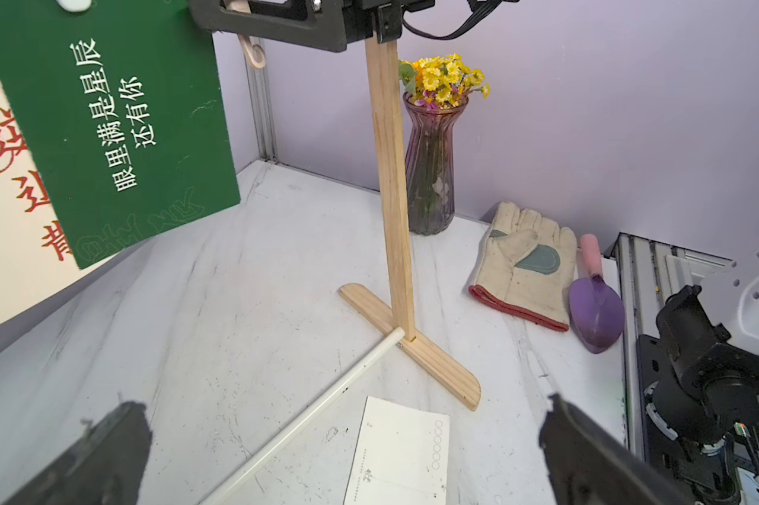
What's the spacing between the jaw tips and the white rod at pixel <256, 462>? 0.379 m
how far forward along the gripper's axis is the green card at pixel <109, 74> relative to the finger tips 0.136 m
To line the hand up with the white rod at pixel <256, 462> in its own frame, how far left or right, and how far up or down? left by 0.097 m / down by 0.317 m
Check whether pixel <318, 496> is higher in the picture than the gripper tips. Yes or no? no
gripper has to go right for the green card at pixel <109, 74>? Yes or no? no
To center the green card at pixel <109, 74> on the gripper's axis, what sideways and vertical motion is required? left by 0.118 m / up by 0.051 m
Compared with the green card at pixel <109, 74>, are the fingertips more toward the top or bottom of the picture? bottom
